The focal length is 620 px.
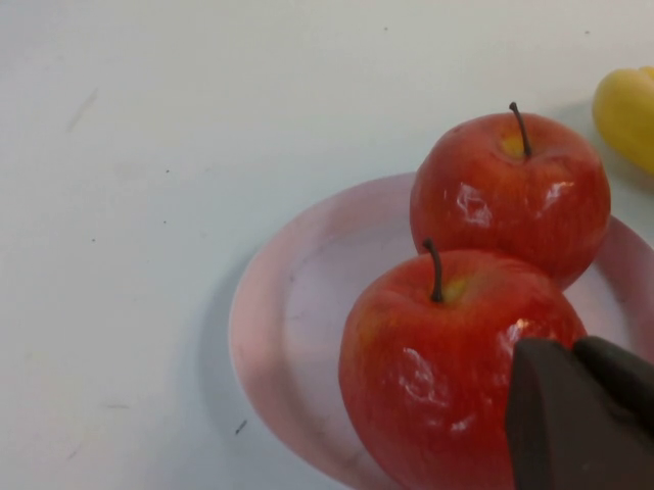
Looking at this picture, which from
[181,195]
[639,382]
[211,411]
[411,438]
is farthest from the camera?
[181,195]

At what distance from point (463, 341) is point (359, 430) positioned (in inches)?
1.79

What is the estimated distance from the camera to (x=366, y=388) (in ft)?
0.60

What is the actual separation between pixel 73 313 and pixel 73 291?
0.050 feet

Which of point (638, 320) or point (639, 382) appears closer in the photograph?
point (639, 382)

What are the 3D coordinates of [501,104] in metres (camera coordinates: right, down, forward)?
(0.116, -0.097, 0.405)

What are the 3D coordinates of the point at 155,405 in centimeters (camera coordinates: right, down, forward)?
(-7.2, 6.6, 26.7)

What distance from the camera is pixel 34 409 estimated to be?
272 millimetres

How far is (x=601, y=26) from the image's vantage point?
1.533 ft

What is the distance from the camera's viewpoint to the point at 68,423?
0.872 ft

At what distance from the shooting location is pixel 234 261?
32.3 centimetres

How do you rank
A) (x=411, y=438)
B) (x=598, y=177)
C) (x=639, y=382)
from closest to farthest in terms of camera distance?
(x=639, y=382) → (x=411, y=438) → (x=598, y=177)

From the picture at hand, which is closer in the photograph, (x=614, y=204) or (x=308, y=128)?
(x=614, y=204)

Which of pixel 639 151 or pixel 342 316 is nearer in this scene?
pixel 342 316

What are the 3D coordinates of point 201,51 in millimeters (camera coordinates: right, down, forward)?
(-96, -160, 492)

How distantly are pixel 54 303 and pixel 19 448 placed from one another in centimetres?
7.9

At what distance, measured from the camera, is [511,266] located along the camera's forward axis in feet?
0.64

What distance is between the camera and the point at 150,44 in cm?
50.9

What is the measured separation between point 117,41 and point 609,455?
532 millimetres

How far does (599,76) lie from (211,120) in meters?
0.26

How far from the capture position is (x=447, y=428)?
0.17 metres

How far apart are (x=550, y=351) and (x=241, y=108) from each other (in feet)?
1.17

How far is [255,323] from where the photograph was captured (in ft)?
0.91
